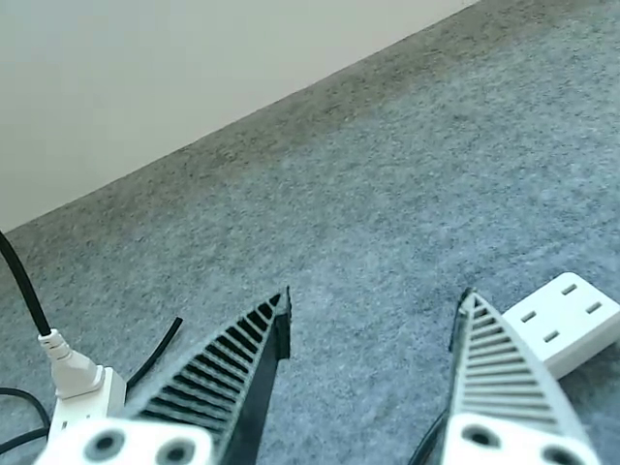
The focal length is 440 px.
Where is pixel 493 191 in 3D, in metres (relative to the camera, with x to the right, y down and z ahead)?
(0.111, -0.025, 0.264)

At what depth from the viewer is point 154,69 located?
39.6 cm

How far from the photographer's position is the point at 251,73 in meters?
0.423

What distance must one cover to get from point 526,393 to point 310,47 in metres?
0.404

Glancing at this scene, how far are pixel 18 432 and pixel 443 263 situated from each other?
0.864 ft

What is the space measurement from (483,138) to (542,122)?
3.7 cm

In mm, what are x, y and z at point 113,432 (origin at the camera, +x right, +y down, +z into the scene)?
(-33, 34, 74)

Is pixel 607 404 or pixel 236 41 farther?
pixel 236 41

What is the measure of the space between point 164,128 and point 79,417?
28.6 centimetres

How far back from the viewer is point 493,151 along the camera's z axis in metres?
0.288

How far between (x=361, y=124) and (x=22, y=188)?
0.324 meters

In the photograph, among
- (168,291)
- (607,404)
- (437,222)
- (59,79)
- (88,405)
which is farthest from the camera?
(59,79)

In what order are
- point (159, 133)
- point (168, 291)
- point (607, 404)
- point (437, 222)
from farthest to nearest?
point (159, 133) > point (168, 291) > point (437, 222) > point (607, 404)

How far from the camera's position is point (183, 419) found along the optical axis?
0.082 m

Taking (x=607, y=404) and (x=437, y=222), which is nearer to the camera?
(x=607, y=404)

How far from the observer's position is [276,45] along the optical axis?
416 millimetres

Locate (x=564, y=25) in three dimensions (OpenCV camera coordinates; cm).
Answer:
(21.4, -17.4, 36.8)

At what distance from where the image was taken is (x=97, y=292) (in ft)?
1.054

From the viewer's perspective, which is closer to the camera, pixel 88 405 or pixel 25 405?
pixel 88 405

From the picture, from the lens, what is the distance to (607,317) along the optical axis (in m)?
0.172

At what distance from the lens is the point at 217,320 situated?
26.5cm

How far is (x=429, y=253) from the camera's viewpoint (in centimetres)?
24.7

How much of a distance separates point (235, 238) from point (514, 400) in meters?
0.248
